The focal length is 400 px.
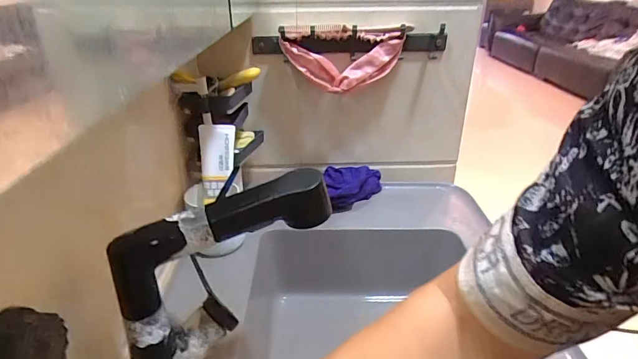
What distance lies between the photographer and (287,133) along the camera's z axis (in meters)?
0.777

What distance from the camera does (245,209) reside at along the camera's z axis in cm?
34.0

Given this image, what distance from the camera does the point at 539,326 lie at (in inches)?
9.52

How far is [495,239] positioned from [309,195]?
15.3 cm

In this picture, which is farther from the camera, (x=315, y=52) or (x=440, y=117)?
(x=440, y=117)

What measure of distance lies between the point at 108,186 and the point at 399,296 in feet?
1.644

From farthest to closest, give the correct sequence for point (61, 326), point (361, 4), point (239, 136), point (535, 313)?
point (239, 136) → point (361, 4) → point (61, 326) → point (535, 313)

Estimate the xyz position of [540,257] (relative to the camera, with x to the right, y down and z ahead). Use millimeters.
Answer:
(129, 45, 233)

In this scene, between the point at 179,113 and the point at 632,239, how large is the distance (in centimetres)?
55.7

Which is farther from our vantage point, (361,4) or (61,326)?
(361,4)

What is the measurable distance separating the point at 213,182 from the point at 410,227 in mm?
336

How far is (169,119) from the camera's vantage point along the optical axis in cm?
59.0

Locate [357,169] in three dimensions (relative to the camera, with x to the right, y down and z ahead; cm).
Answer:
(7.3, -1.8, 76.7)

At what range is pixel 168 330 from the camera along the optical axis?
1.202ft

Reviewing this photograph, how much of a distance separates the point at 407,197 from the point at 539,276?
0.546 m

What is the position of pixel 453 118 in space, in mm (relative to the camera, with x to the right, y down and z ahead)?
(261, -119, 779)

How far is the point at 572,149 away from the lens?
0.234 meters

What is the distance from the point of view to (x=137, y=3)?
2.141 ft

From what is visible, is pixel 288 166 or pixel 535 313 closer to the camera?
pixel 535 313

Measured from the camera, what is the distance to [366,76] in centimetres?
68.8

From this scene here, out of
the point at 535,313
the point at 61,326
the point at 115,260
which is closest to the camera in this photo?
the point at 535,313

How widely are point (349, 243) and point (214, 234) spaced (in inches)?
15.13

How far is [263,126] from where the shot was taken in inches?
30.21
